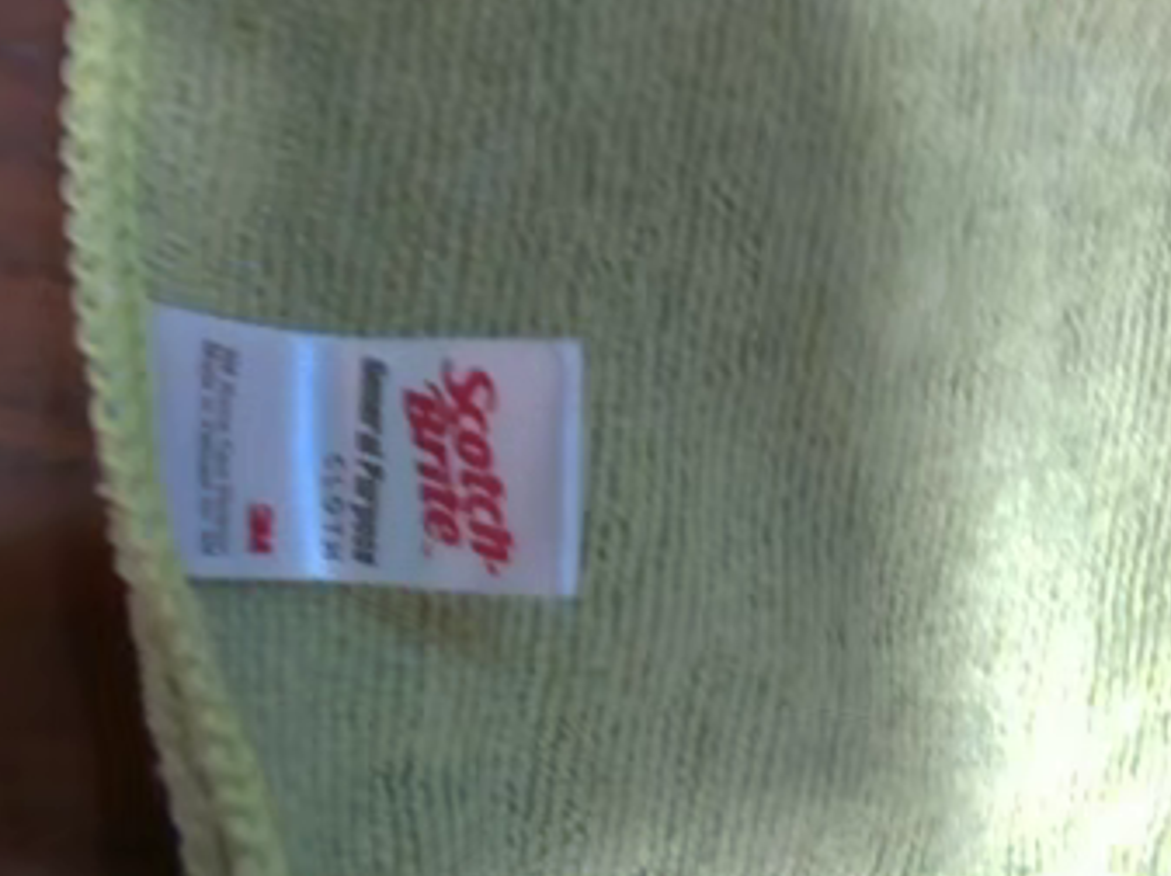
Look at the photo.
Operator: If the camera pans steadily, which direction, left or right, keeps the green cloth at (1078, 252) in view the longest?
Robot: right
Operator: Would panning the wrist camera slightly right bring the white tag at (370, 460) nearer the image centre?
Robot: no
